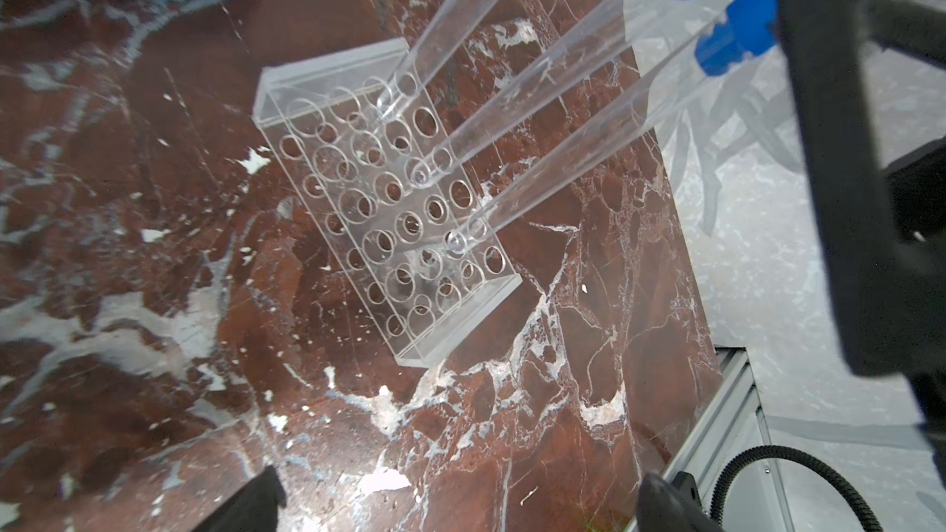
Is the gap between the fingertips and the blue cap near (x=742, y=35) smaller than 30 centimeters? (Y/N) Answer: Y
